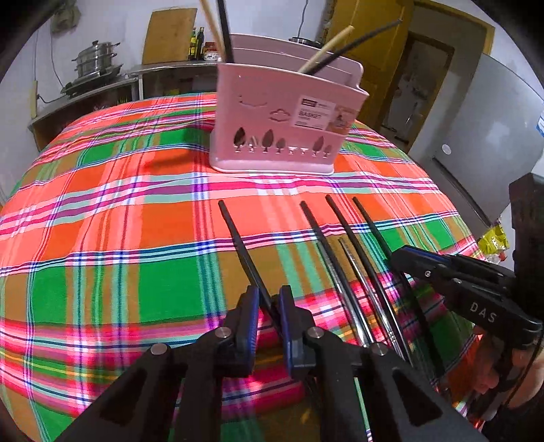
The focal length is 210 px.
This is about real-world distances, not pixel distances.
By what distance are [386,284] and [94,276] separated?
22.5cm

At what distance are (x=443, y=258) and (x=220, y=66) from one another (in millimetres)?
243

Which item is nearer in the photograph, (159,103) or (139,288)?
(139,288)

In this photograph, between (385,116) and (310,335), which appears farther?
(385,116)

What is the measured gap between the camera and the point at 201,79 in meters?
1.06

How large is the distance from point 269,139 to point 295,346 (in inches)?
7.03

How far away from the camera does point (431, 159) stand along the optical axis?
0.81 meters

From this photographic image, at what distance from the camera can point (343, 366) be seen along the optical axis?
5.8 cm

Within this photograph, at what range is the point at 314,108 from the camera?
163 mm

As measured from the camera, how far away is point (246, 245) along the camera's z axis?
150 millimetres

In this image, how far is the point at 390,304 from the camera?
0.446ft

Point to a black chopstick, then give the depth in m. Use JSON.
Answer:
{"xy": [238, 238], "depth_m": 0.152}

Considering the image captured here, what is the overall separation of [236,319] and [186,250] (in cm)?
7.1

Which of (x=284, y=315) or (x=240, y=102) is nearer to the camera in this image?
(x=284, y=315)

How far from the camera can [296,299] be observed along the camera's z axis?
0.433 ft

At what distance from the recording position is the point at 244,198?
0.18 meters

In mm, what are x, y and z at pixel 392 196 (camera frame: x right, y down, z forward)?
(159, -54, 234)

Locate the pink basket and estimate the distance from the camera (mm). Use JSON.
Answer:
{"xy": [282, 115], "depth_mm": 166}

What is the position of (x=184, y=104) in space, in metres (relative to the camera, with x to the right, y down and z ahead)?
(-0.173, -0.270, 0.333)
